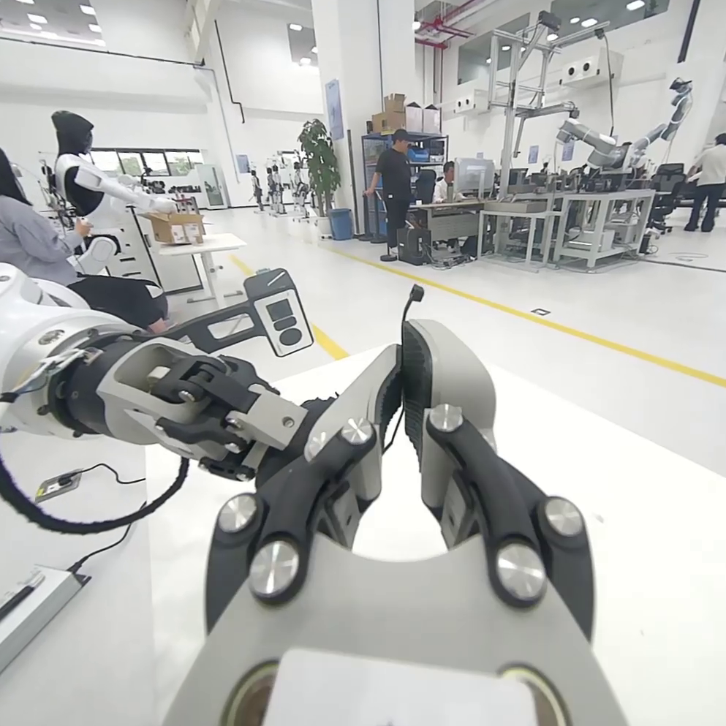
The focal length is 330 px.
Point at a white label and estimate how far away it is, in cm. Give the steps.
Location: (327, 700)
Edge pixels: (270, 699), (532, 699)
Size in the image = 532 − 270 = 262 px
True size ≈ 3.5 cm
Depth = focal length × true size / size in the image = 330 × 3.5 / 262 = 4.4 cm
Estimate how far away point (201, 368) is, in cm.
17.9
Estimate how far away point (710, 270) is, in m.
3.293
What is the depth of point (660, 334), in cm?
219.8
